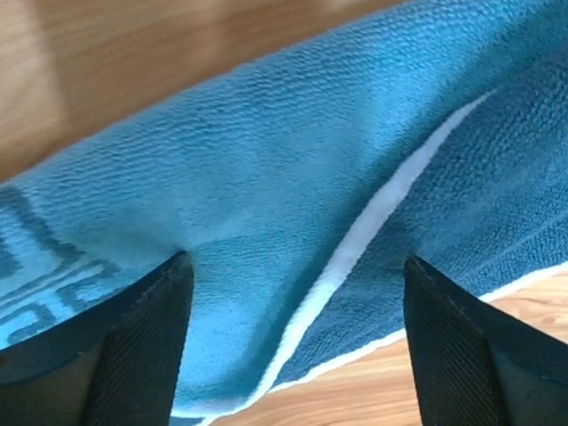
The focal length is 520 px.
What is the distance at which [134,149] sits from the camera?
12.3 centimetres

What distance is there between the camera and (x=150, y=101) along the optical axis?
0.407ft

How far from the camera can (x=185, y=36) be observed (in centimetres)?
11.5

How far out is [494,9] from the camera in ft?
0.376

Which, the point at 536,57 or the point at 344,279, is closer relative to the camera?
the point at 536,57

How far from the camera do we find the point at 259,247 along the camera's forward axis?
5.88 inches

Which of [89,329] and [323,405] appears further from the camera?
[323,405]

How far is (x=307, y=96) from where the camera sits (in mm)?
120

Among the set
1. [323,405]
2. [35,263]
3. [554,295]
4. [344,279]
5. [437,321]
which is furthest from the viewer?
[323,405]

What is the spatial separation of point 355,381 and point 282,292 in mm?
78

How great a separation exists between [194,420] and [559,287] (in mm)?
148

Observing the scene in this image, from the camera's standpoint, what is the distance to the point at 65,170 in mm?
124

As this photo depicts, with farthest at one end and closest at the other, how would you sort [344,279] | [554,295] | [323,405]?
[323,405]
[554,295]
[344,279]

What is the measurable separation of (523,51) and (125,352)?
11.1cm

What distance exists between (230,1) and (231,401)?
13.6 centimetres

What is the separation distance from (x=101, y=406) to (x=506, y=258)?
0.412 feet

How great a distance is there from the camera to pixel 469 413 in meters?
0.092

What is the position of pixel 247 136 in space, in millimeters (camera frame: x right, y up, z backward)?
(-9, 18, -124)

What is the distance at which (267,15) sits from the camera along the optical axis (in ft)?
0.377

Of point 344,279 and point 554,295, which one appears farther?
point 554,295

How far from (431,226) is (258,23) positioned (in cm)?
7.2

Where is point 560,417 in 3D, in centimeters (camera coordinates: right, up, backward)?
(3.3, -2.4, -6.0)

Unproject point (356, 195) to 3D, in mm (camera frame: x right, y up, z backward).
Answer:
(20, 5, -142)
